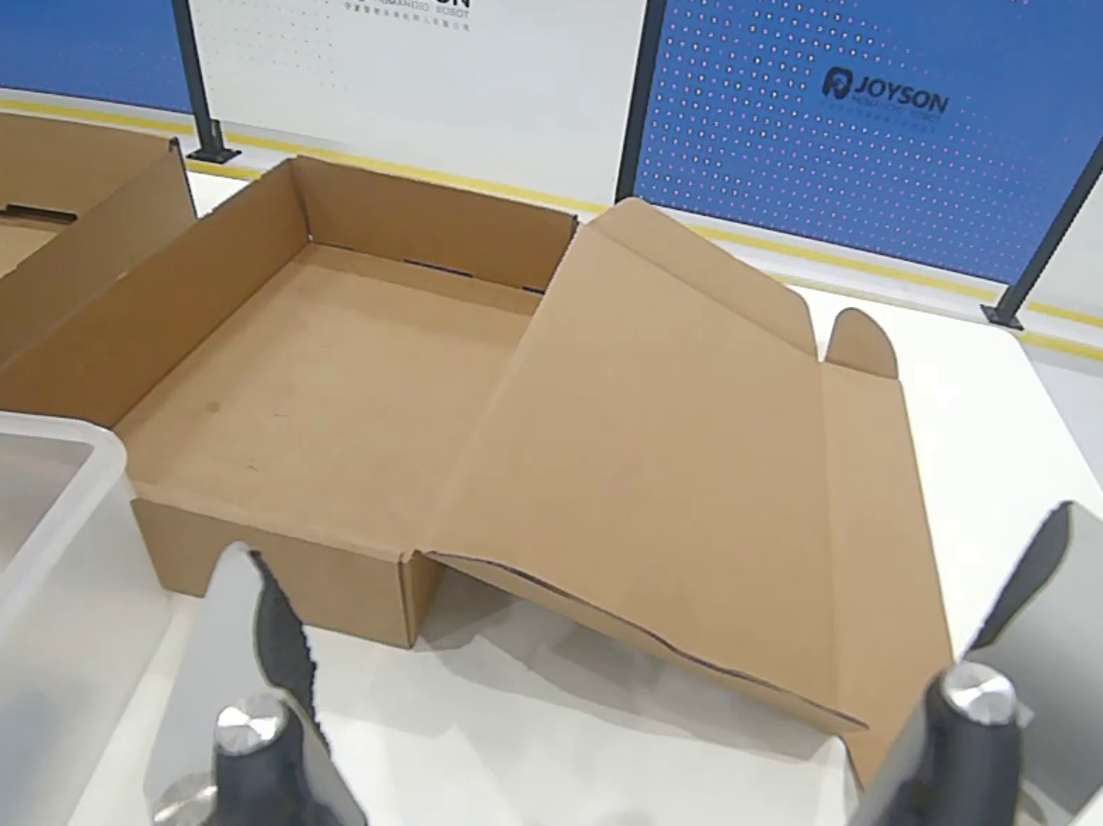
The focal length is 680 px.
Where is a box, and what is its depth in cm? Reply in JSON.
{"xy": [345, 380], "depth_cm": 41.3}
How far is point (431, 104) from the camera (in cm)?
223.7
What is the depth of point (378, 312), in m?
0.465
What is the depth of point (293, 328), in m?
0.440
